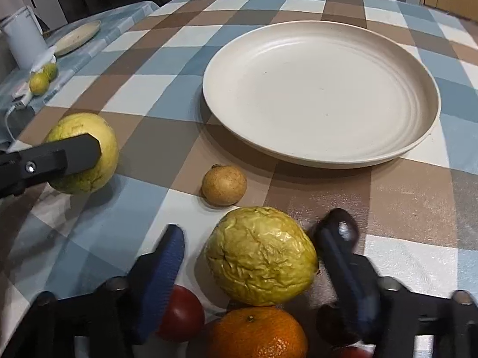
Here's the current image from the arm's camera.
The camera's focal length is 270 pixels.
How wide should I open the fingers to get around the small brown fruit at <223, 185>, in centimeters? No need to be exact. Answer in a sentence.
Width-wise, the small brown fruit at <223, 185> comes in at 3 centimeters.
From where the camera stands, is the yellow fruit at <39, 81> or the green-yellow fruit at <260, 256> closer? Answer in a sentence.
Of the two, the yellow fruit at <39, 81> and the green-yellow fruit at <260, 256>, the one nearest the camera is the green-yellow fruit.
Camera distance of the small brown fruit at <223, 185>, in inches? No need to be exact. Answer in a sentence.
The range from the camera to the small brown fruit at <223, 185> is 6 inches.
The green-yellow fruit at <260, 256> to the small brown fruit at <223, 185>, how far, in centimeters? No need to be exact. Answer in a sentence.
The green-yellow fruit at <260, 256> and the small brown fruit at <223, 185> are 6 centimeters apart.
